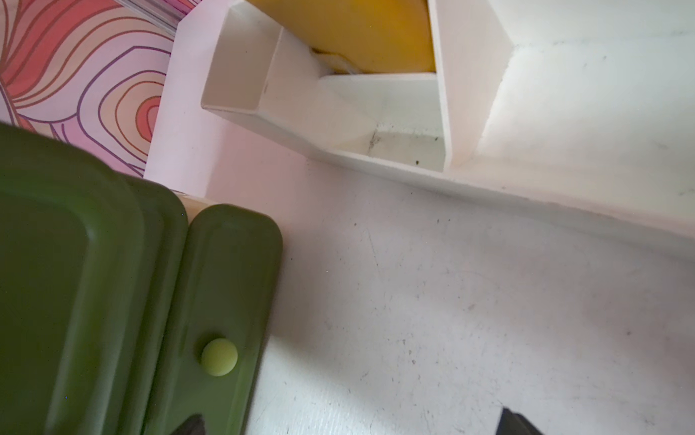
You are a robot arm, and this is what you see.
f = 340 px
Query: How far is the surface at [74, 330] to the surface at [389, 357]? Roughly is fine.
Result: That's roughly 6 in.
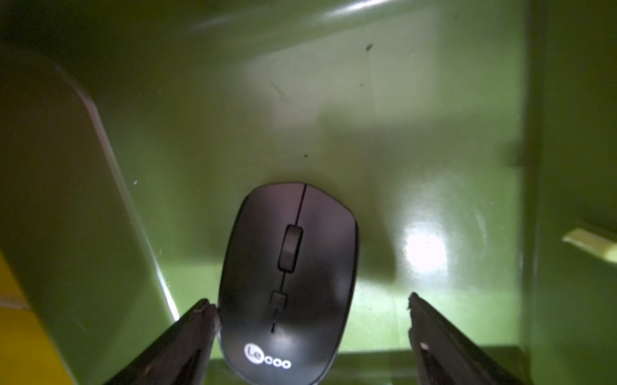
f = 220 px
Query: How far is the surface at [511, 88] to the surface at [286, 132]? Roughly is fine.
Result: That's roughly 4 in.
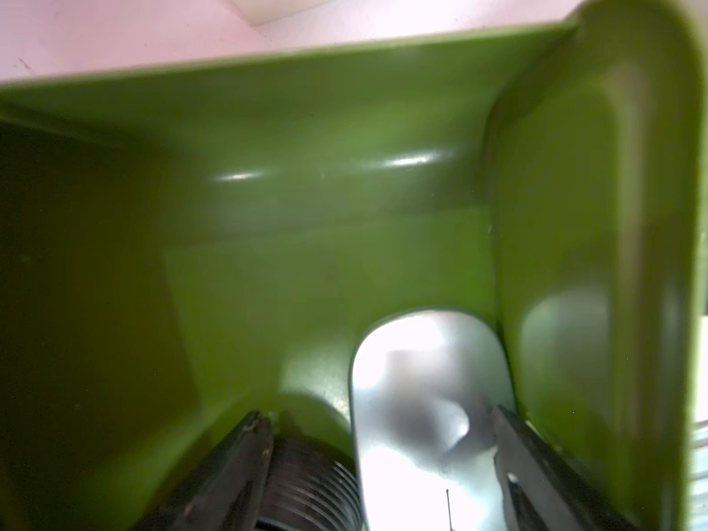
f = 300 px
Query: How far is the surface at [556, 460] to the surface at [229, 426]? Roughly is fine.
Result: That's roughly 5 in.
